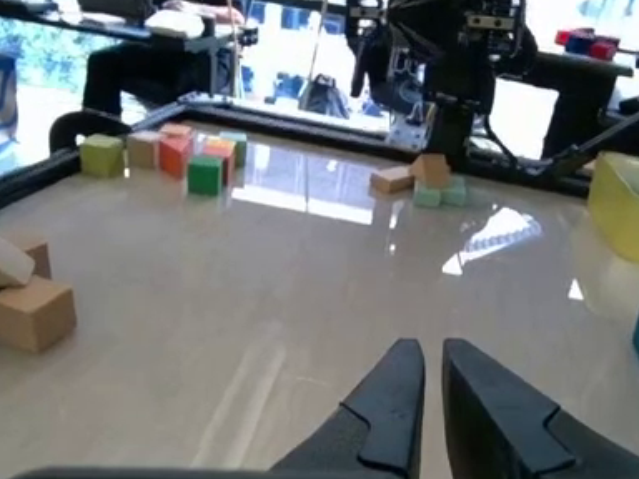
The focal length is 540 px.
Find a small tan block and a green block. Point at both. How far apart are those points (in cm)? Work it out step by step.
Small tan block: pixel (32, 310), depth: about 29.7 cm
Green block: pixel (102, 148), depth: about 52.7 cm
Difference in the image plane: about 16.2 cm
Depth difference = 52.7 - 29.7 = 23.0 cm
Straight-line distance = sqrt(difference in the image plane^2 + depth difference^2) = sqrt(16.2^2 + 23.0^2) = 28.1 cm
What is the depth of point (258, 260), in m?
0.44
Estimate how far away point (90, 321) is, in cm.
34.3
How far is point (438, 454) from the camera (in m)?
0.29
